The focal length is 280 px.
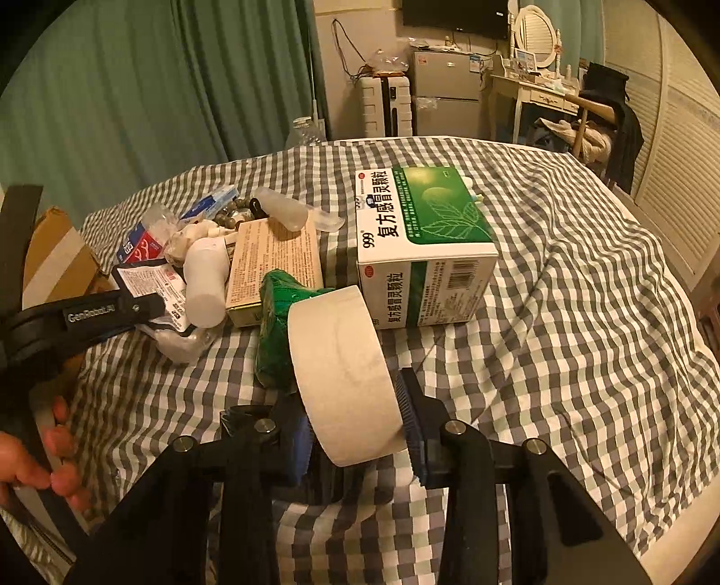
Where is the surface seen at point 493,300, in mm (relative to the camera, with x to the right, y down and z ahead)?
(104, -1, 196)

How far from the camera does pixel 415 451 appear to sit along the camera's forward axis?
0.07 metres

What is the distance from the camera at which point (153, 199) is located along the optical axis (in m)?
0.37

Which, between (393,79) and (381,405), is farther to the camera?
(393,79)

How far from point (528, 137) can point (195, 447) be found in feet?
5.85

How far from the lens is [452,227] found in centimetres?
14.3

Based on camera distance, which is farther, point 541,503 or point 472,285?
point 472,285

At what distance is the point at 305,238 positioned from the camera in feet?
0.72

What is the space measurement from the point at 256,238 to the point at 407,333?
147 millimetres

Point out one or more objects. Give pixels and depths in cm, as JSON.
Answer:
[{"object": "tan flat box", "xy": [274, 256], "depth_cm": 20.7}, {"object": "white tape roll", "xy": [341, 355], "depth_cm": 9.5}, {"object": "green packet", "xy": [274, 333], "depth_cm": 13.6}]

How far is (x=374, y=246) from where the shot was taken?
0.458 ft

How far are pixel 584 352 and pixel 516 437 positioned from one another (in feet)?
0.29

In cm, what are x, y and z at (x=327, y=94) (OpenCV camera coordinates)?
(-21.2, -138.6, 147.1)

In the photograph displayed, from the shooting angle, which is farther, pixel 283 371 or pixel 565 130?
pixel 565 130

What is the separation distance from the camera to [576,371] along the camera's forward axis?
0.482 ft

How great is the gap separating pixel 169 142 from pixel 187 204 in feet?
4.94

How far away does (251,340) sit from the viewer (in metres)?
0.20

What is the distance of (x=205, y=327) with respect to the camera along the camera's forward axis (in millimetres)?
189
